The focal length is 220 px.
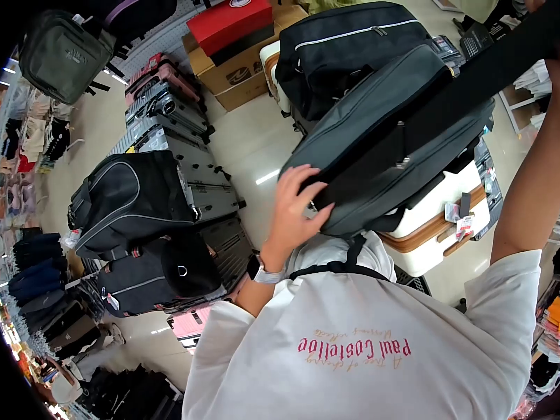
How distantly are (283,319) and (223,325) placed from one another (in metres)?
0.110

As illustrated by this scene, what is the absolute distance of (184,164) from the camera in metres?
0.835

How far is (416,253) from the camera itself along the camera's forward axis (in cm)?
63.1

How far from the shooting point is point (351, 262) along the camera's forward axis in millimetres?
387

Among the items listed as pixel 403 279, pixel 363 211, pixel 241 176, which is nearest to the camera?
pixel 363 211

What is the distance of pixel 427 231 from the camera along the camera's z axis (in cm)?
60.0

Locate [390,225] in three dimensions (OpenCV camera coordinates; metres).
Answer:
(0.210, 0.030, 0.375)

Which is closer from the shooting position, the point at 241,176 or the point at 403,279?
the point at 403,279

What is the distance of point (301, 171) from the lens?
0.357 m

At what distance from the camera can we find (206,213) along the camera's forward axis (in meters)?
0.839

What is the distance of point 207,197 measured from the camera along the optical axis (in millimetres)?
887

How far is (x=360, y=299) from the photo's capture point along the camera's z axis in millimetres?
293

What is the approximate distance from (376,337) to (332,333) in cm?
5.8

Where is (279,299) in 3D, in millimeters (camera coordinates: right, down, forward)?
(-3, 151, 343)

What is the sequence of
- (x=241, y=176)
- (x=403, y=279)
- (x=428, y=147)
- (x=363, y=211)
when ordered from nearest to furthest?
(x=428, y=147) → (x=363, y=211) → (x=403, y=279) → (x=241, y=176)

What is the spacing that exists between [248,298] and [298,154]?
11.17 inches

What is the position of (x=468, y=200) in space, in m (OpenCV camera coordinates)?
(0.677, -0.030, 0.562)

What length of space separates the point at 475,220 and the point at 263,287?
2.645 ft

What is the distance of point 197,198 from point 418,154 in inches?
29.40

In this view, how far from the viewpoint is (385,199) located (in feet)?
1.084

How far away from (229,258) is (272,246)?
2.126ft

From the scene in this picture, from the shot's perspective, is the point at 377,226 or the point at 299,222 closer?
the point at 299,222
